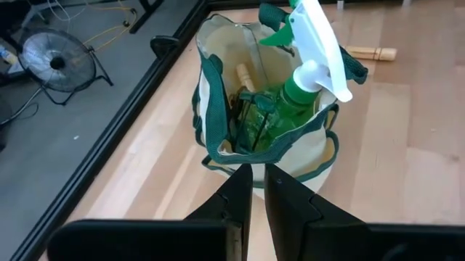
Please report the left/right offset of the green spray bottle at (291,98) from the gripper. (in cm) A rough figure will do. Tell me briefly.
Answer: I'd say 4 centimeters right.
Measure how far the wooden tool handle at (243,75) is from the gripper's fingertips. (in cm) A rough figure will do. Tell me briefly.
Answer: About 24 centimeters.
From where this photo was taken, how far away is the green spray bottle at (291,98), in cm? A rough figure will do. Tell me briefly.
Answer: 21 centimeters from the camera.
